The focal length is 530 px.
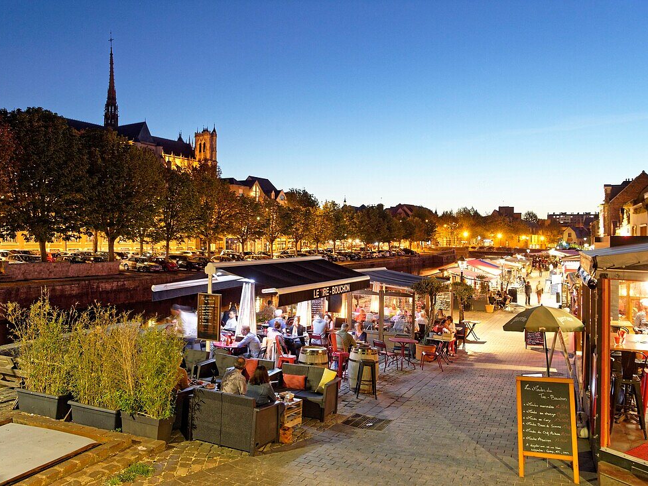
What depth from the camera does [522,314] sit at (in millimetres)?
8493

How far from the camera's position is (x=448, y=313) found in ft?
83.4

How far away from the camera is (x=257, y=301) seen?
61.7 ft

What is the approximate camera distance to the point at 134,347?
7.65 meters

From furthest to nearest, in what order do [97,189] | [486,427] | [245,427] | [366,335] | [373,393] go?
[97,189] → [366,335] → [373,393] → [486,427] → [245,427]

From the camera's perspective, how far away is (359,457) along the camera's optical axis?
24.0ft

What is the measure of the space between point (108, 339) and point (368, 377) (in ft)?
18.0

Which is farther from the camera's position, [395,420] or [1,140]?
[1,140]

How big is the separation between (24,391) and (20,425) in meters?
0.70

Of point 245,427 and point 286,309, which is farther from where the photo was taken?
point 286,309

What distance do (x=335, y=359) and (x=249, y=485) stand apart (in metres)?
7.35

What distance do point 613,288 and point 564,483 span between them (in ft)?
24.3

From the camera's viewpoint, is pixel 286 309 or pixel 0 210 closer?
pixel 286 309

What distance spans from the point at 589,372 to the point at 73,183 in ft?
121

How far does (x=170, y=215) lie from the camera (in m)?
51.3

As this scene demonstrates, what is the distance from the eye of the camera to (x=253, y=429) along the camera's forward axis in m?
7.25

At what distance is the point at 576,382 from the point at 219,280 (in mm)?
8592

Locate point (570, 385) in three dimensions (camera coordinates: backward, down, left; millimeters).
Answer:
(-6813, 1808, -3126)

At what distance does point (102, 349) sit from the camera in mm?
7839

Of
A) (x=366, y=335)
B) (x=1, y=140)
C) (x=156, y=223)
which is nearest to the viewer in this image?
(x=366, y=335)

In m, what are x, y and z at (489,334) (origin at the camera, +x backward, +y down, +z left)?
(-20.99, 3.59, -6.47)

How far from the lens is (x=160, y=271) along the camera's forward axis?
42843mm

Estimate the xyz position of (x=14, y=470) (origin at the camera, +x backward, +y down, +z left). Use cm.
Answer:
(-603, 261, 355)
